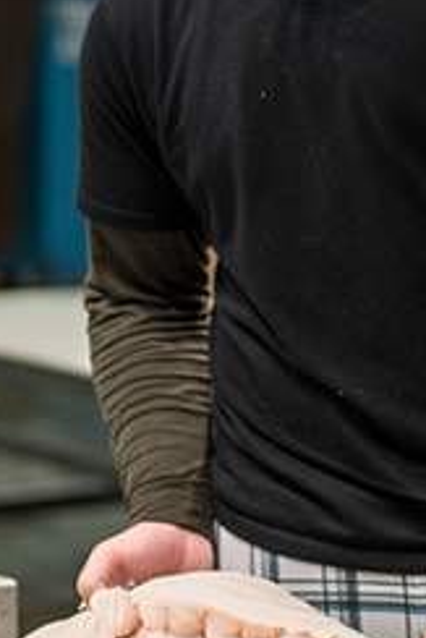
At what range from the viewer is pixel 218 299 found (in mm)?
2228

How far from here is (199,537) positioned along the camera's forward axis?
7.17 feet

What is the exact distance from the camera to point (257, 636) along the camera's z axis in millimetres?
1782

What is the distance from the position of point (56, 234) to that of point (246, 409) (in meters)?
9.00

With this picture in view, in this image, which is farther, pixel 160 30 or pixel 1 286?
pixel 1 286

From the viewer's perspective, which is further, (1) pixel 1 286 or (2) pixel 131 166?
(1) pixel 1 286

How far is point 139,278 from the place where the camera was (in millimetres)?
2324

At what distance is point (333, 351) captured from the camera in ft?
6.85

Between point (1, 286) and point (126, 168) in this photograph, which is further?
point (1, 286)

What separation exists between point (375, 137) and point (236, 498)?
36 cm

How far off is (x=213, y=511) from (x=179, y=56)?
391mm

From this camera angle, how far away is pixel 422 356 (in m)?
2.06

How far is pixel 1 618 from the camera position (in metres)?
2.27

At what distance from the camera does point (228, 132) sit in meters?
2.11

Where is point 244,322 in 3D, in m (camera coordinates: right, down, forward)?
(0.03, 0.00, 2.18)

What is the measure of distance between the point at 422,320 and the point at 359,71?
0.20 m

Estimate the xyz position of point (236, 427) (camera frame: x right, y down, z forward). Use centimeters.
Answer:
(2, 9, 221)

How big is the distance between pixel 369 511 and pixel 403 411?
0.09 meters

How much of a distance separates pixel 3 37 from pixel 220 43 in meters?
9.25

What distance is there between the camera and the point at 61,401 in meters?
8.70

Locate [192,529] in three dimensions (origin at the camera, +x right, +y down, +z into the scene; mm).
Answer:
(-17, 176, 2212)
